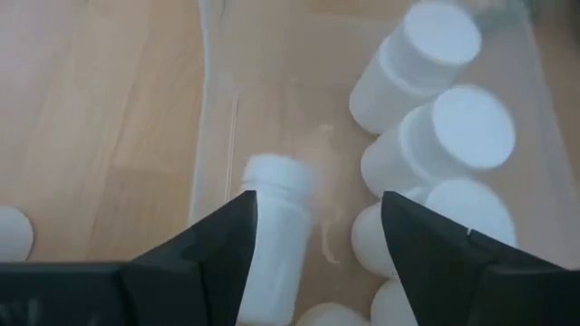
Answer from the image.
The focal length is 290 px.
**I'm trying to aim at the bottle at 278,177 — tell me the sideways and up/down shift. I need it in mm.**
15 millimetres left, then 5 millimetres up.

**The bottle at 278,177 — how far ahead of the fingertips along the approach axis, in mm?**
22 millimetres.

